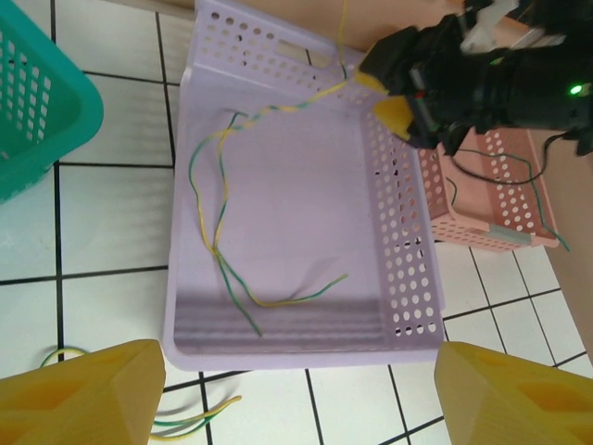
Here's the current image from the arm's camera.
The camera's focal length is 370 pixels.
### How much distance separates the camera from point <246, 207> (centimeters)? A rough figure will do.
The distance from the camera to point <246, 207> is 38 cm.

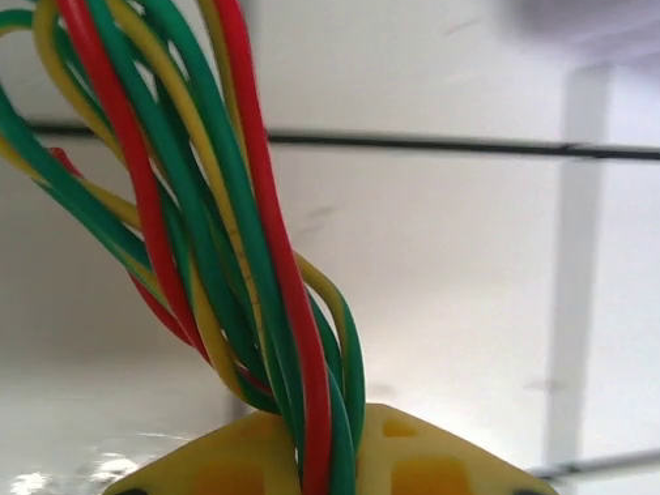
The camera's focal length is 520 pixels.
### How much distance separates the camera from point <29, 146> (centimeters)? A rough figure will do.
The distance from the camera to point <29, 146> is 7 cm.

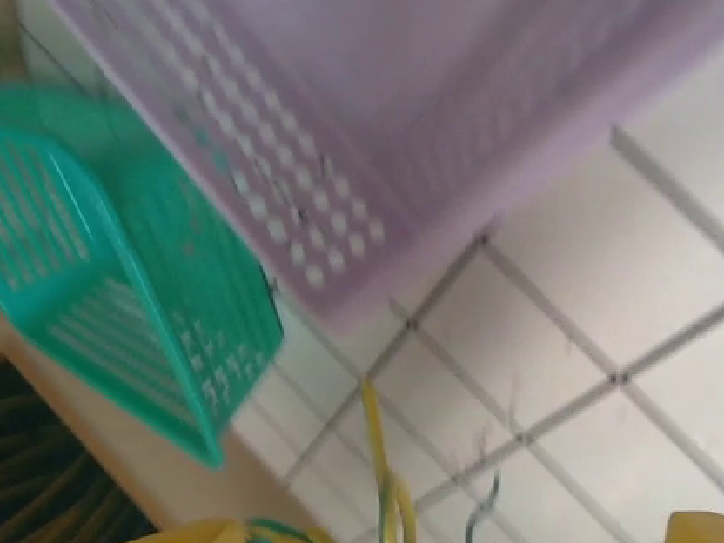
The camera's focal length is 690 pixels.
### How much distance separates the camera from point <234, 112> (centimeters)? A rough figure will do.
The distance from the camera to point <234, 112> is 36 cm.

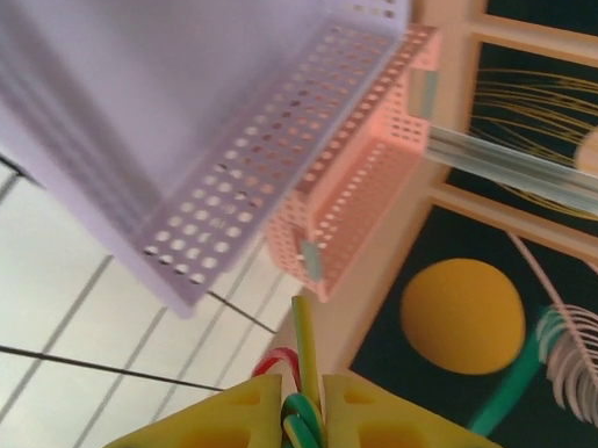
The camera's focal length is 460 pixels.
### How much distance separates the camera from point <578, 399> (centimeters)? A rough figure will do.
The distance from the camera to point <578, 399> is 62 cm.

